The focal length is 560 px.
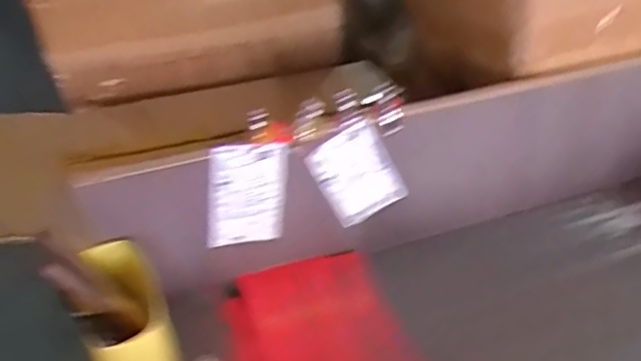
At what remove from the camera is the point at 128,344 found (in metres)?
0.507

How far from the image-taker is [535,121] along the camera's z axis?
2.507 ft

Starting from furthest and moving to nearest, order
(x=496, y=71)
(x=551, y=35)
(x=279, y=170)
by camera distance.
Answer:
(x=496, y=71)
(x=551, y=35)
(x=279, y=170)

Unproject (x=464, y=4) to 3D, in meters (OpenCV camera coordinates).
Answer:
(0.190, -0.233, 0.743)

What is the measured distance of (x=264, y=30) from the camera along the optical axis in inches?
37.03

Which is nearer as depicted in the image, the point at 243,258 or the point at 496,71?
the point at 243,258

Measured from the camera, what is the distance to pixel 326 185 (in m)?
0.665

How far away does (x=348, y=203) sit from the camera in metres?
0.689

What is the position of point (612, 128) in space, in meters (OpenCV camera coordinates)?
(0.416, -0.074, 0.803)

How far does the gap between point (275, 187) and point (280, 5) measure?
1.701ft

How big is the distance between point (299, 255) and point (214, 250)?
11.1 cm

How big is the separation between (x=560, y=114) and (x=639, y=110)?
12.2cm

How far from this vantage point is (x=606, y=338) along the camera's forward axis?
0.626 meters

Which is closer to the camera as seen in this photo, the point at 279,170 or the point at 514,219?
the point at 279,170

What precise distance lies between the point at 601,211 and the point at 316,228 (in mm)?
415

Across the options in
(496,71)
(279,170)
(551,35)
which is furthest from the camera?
(496,71)

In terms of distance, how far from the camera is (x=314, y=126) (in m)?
0.619

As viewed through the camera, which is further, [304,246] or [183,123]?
[183,123]

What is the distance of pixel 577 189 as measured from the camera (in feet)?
2.841

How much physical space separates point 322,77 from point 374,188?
0.372m

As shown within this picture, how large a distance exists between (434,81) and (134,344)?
629 millimetres

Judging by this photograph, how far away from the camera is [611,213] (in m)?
0.789

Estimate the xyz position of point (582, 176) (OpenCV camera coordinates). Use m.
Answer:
(0.396, -0.007, 0.851)
